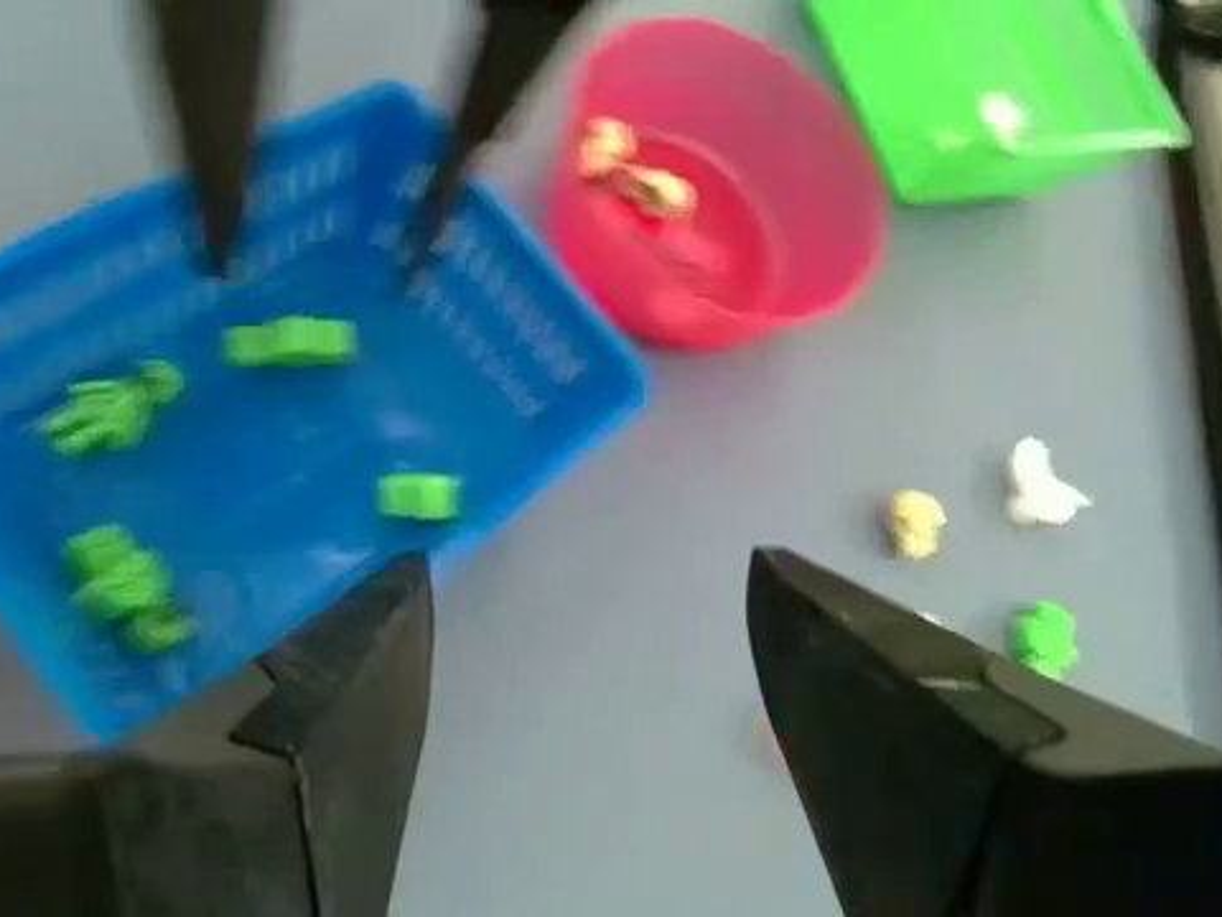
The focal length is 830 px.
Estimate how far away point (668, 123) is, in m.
0.316
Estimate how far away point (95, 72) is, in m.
0.258
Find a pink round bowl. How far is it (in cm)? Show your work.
Pixel: (757, 136)
Edges: (563, 148), (884, 238)
Size in pixels = √((884 − 563)² + (238 − 148)²) = 333 px
Physical size ≈ 11.4 cm
Depth = focal length × physical size ÷ size in pixels = 830 × 11.4 ÷ 333 = 28.4 cm
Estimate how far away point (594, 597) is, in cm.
25.6
